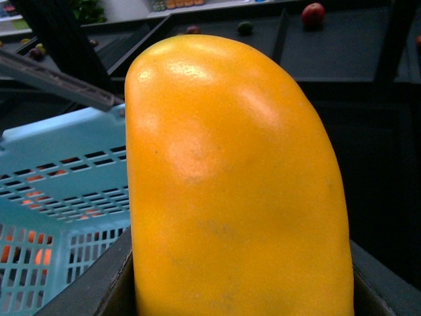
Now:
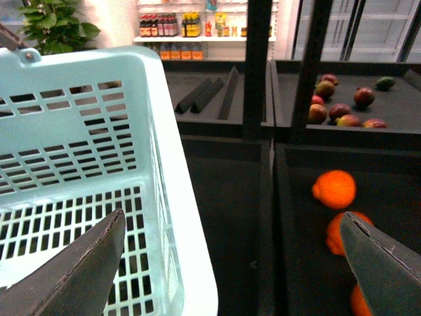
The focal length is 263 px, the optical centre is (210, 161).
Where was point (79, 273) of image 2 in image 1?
on the gripper
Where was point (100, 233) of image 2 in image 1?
on the gripper
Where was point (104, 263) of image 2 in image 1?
on the gripper
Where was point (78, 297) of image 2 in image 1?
on the gripper
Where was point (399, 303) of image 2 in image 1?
on the gripper
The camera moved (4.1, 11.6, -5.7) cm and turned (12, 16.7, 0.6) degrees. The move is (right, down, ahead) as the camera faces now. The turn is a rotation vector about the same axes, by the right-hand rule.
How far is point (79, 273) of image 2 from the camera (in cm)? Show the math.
In image 1: it moves with the camera, so can't triangulate
Estimated depth ≈ 7.1 cm
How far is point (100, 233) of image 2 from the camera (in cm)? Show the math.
In image 1: it moves with the camera, so can't triangulate
Estimated depth ≈ 8.3 cm
